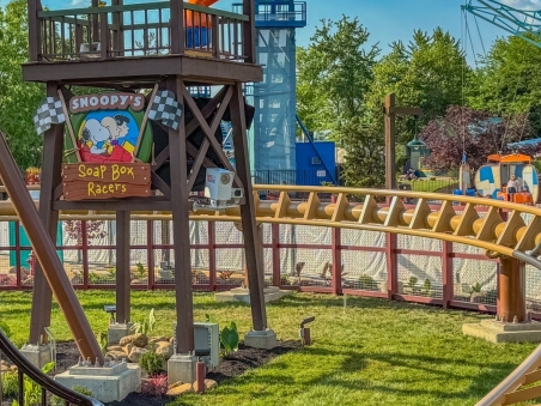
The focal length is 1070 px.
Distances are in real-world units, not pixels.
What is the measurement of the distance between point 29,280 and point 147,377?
374 inches

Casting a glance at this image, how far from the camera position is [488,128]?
192ft

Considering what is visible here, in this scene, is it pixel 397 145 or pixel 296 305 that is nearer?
pixel 296 305

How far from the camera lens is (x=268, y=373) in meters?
14.5

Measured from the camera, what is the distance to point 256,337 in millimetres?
16192

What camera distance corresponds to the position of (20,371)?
18.2 ft

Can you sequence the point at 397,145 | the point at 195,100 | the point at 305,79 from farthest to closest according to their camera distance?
the point at 305,79, the point at 397,145, the point at 195,100

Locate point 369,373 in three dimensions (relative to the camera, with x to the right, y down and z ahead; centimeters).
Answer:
(131, 225, 1427)

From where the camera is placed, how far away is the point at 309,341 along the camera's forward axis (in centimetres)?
1626

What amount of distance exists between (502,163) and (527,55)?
29.2m

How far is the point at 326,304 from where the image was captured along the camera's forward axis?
20.1 meters

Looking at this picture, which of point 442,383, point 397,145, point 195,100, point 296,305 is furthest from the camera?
point 397,145

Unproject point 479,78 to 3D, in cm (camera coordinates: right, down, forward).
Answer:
(1488, -888, 7687)

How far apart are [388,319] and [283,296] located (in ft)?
10.5

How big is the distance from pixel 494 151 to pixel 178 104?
43925 millimetres

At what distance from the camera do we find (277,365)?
14.9m

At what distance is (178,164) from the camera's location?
14652mm

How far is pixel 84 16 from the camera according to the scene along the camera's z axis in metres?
15.8

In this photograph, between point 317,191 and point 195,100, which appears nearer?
point 195,100

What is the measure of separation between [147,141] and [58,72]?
1600 millimetres

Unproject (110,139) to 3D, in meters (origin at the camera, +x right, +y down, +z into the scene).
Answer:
(-2.26, -0.90, 15.06)

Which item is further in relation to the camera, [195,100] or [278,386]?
[195,100]

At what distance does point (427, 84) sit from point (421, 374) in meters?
55.2
